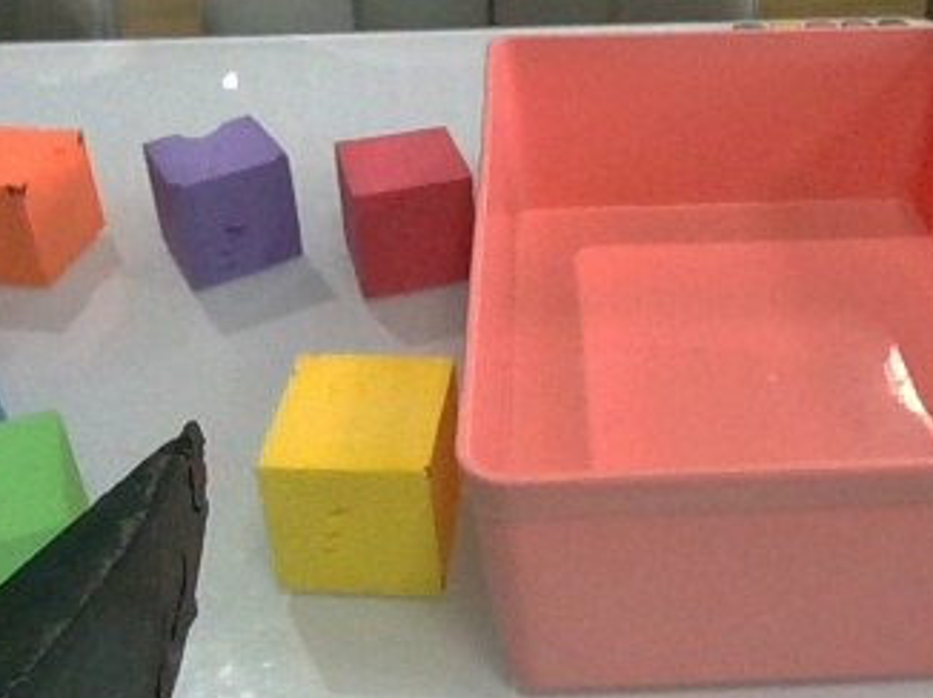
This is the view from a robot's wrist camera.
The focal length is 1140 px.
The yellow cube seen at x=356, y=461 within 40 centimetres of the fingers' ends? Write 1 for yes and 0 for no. 1
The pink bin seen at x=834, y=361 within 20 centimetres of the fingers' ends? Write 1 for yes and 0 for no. 0
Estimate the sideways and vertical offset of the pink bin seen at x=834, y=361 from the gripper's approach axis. right 12.5 centimetres, down 25.7 centimetres
